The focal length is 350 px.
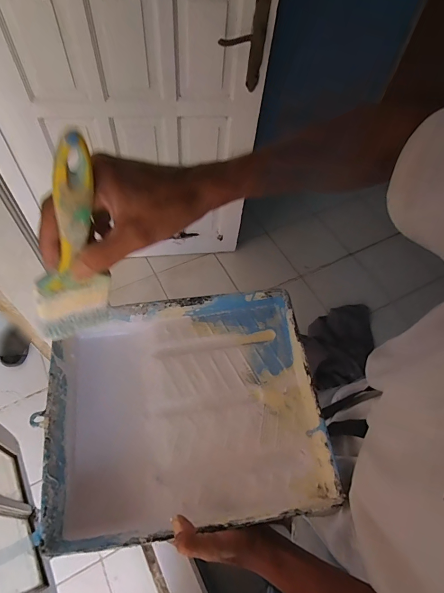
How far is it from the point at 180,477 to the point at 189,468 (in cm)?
1.5

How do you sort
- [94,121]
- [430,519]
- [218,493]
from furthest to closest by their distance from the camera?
[94,121] > [218,493] > [430,519]

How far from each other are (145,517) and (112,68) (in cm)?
119.0

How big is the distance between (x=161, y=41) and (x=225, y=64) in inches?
7.69

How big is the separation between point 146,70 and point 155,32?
10.5 cm

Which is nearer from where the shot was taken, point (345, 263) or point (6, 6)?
point (6, 6)

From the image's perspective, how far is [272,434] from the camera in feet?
1.52

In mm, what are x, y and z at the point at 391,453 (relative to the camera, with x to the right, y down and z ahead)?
(155, 145, 322)

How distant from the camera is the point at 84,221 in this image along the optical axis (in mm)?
246

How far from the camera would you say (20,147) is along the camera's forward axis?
48.98 inches

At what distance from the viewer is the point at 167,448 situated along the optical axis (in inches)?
18.08

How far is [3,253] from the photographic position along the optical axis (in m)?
0.50

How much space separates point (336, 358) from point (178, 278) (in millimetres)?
819

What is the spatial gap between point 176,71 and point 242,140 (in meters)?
0.37

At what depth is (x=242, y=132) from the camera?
134.1 cm

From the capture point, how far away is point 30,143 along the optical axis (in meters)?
1.24

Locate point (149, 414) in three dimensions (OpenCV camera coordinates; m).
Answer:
(-0.101, 0.166, 0.482)

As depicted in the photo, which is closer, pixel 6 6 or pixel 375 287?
pixel 6 6

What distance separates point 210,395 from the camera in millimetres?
487

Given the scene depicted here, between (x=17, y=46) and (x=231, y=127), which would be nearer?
(x=17, y=46)

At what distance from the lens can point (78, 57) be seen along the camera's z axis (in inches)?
41.09

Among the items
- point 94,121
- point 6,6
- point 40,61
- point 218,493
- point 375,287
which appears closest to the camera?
point 218,493

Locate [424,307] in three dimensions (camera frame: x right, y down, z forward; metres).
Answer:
(0.958, 0.055, 1.687)
